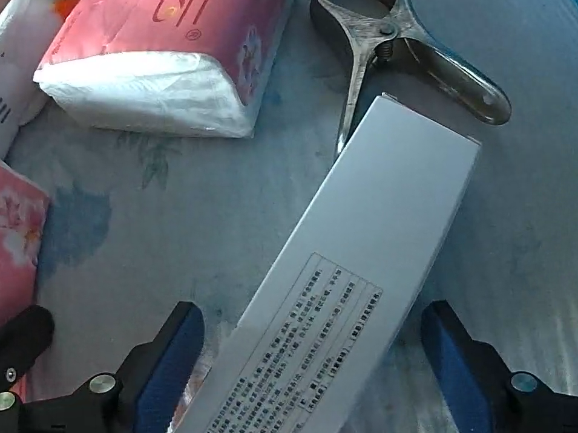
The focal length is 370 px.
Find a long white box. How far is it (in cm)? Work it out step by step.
Pixel: (331, 310)
Edges: (270, 268), (393, 340)
Apparent size = √((393 - 270)² + (340 - 268)²) = 143 px
Real size ≈ 3.9 cm
Depth = focal length · real size / apparent size = 370 · 3.9 / 143 = 10.1 cm
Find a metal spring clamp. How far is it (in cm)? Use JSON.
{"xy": [379, 37], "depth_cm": 13.2}
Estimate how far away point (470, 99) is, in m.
0.133
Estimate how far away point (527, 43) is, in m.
0.154
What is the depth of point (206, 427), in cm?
9.0
